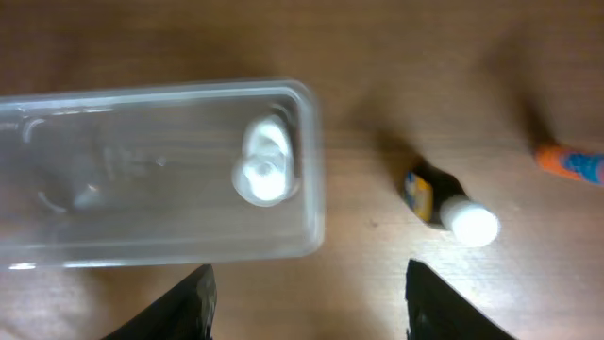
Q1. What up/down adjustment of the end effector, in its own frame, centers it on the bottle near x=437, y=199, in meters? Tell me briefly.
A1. The gripper should go 0.059 m down.

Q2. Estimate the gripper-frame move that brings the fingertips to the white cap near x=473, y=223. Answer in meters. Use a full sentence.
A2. You'd move 0.125 m to the right, 0.056 m down and 0.113 m forward.

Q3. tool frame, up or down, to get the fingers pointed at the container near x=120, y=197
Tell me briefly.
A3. It's down in the gripper's frame.

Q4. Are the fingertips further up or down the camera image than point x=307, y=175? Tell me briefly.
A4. The fingertips are further down in the camera image.

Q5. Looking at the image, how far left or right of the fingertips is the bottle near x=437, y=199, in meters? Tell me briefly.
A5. Approximately 0.115 m to the right.

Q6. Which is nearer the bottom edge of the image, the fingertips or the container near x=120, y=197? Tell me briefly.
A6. The fingertips are nearer the bottom of the image than the container near x=120, y=197.

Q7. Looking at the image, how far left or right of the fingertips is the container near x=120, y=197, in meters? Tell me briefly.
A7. Approximately 0.199 m to the left.

